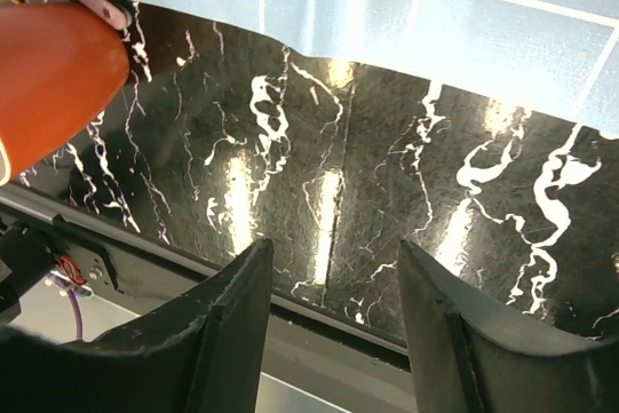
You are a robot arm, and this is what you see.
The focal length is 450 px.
Input: Do I correct left or right to get aligned with the red cup?
Output: left
Input: Given the gripper's current pointing direction, how far ahead of the fingertips is the red cup in cm?
Output: 12.9
